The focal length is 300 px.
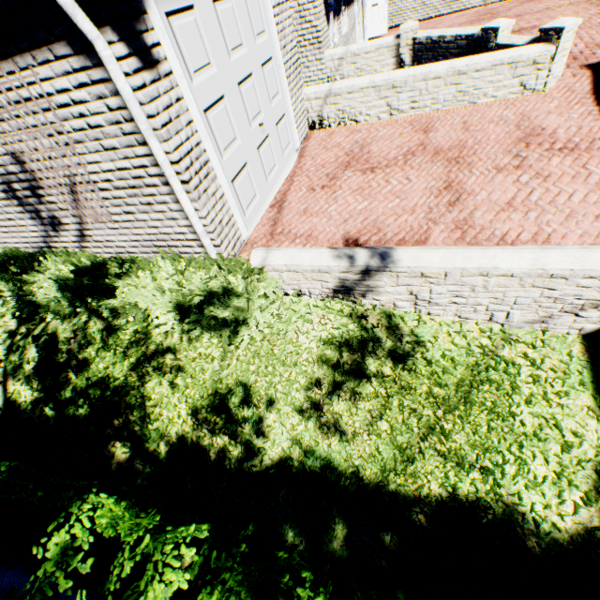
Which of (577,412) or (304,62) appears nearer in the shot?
(577,412)

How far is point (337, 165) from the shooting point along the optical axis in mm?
6422

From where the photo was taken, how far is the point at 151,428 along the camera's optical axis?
408cm

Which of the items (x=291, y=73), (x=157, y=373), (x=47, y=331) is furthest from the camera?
(x=291, y=73)

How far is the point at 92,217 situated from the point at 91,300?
129 centimetres

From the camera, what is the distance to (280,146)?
605 cm

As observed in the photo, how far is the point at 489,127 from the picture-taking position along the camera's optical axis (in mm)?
5727

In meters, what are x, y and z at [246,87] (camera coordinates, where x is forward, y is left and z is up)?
(4.69, 0.84, 3.32)

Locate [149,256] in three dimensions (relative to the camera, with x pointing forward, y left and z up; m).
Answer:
(4.73, 2.37, 0.69)

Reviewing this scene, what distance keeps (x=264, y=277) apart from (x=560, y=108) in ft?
20.8

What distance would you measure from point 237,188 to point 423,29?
14.6m

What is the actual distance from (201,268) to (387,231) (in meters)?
2.98

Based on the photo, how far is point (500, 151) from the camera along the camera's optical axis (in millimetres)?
5250

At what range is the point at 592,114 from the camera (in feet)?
17.4

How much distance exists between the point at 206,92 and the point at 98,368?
4.14 metres

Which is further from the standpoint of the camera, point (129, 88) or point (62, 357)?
point (62, 357)

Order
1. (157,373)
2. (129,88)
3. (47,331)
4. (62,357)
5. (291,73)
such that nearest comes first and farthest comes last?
(129,88) < (157,373) < (62,357) < (47,331) < (291,73)

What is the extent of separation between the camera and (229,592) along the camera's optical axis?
79.0 inches

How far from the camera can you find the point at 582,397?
128 inches

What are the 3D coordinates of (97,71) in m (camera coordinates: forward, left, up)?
(2.79, 1.88, 2.13)

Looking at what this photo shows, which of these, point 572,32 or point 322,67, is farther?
point 322,67

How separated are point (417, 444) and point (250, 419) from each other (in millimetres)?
1959

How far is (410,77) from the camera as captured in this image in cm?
617
